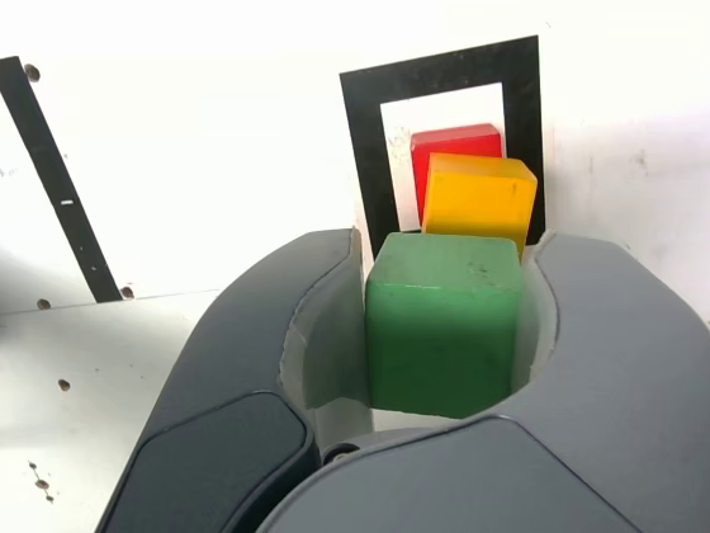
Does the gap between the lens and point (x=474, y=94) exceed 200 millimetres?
yep
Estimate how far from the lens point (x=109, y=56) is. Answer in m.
0.265 metres
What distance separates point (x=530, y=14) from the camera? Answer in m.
0.233 metres
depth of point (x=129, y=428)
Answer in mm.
372 millimetres
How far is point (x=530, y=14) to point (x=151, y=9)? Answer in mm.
187 millimetres
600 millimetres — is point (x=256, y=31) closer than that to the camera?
yep
